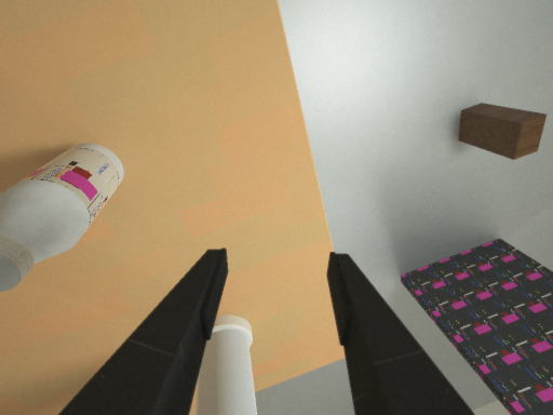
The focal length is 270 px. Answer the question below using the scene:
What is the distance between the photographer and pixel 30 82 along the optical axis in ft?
0.75

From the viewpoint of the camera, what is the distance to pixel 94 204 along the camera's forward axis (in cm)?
21.1

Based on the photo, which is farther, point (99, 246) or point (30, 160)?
point (99, 246)

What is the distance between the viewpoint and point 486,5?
3.549 ft

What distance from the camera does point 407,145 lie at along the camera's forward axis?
1323 millimetres

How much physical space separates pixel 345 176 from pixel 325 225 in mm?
1021

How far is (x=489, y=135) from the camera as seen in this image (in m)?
1.18

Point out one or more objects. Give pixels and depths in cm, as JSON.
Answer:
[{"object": "bottle", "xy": [54, 208], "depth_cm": 17.4}]

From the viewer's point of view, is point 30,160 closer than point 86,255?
Yes

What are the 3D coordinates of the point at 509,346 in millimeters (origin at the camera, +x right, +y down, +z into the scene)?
(1136, 677, 1302)

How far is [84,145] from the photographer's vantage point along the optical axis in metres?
0.25

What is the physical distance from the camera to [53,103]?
0.24 m

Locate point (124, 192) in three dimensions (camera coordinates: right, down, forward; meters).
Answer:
(-0.166, -0.016, 0.292)

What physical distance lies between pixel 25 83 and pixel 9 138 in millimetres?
56

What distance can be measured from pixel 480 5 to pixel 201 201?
143.5 centimetres

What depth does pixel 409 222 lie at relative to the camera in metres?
1.58

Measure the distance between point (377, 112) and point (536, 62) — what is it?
31.38 inches

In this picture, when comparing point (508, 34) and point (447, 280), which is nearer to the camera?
point (508, 34)
